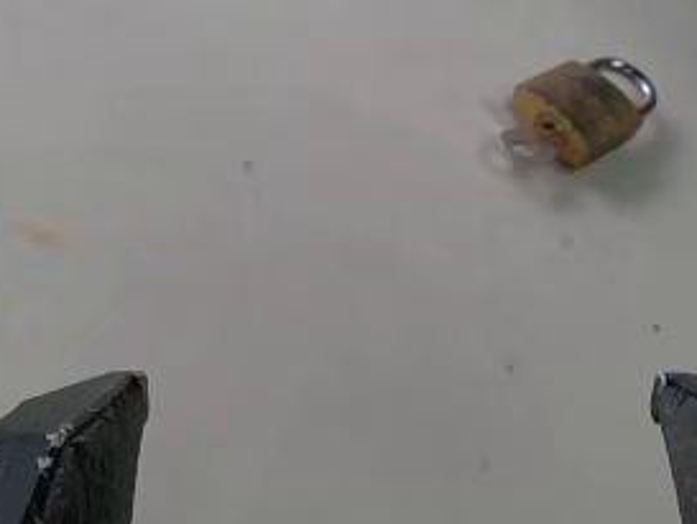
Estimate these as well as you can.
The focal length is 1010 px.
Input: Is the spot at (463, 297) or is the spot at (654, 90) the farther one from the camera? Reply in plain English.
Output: It would be the spot at (654, 90).
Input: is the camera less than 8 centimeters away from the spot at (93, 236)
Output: nope
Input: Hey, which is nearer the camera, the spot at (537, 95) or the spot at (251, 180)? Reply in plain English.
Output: Pretty sure it's the spot at (251, 180).
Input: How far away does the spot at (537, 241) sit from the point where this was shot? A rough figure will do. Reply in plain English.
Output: That's 21 centimeters.
